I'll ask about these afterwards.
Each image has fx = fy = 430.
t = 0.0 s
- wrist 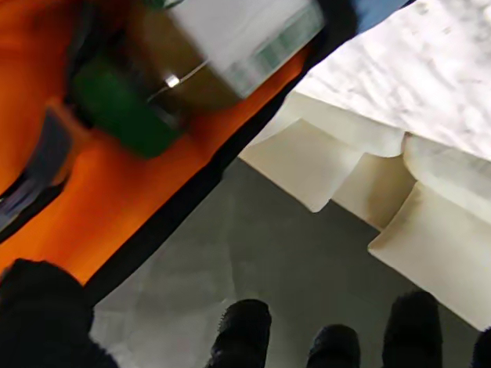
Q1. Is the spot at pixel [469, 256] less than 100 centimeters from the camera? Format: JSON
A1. {"estimate": true}

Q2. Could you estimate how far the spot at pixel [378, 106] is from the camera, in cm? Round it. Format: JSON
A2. {"estimate_cm": 52}

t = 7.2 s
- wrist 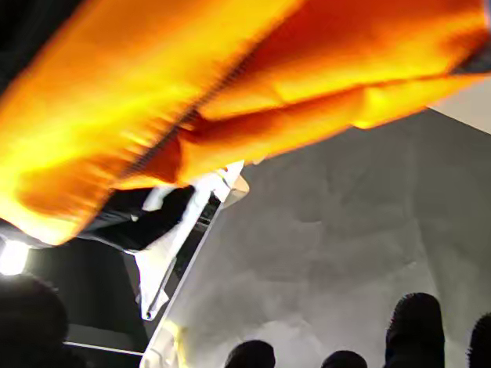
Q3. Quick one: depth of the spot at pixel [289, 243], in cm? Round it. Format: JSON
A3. {"estimate_cm": 93}

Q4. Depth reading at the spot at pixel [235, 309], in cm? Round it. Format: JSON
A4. {"estimate_cm": 102}

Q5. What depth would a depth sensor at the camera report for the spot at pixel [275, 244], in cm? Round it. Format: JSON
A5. {"estimate_cm": 97}

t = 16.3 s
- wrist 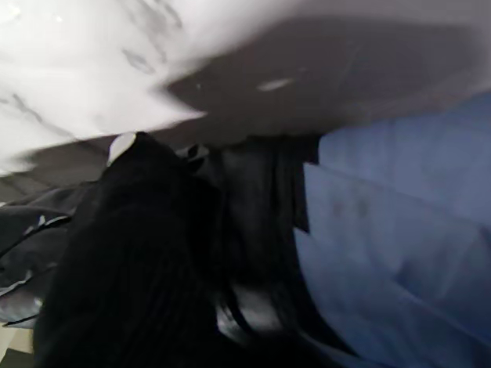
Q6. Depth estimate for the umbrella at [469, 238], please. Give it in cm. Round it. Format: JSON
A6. {"estimate_cm": 8}

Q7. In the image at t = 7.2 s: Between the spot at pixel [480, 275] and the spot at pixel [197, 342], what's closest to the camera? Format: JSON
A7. {"estimate": "spot at pixel [480, 275]"}

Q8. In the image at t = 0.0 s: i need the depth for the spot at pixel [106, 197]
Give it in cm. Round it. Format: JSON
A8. {"estimate_cm": 17}

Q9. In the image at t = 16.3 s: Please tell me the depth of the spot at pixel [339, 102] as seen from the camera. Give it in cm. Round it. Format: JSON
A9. {"estimate_cm": 10}

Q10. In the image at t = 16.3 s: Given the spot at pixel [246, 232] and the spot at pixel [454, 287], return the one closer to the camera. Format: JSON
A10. {"estimate": "spot at pixel [454, 287]"}

